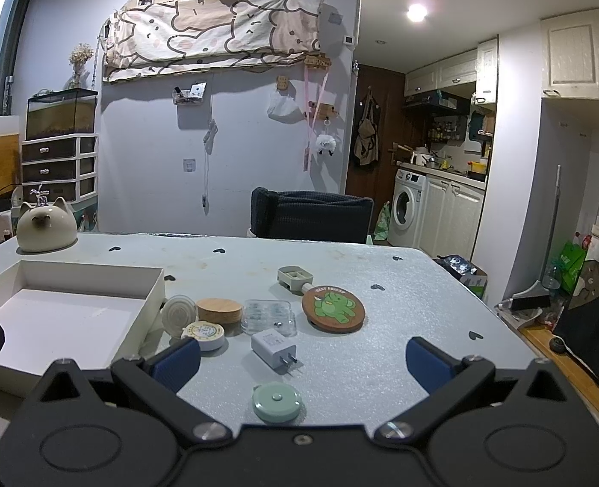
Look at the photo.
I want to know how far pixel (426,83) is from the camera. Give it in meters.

2.733 m

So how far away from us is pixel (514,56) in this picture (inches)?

54.6 in

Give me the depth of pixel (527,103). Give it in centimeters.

136.1 cm

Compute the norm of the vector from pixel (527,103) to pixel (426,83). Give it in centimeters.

158.6 cm

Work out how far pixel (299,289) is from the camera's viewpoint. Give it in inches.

21.6 in

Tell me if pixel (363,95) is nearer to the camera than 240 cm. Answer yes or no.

no

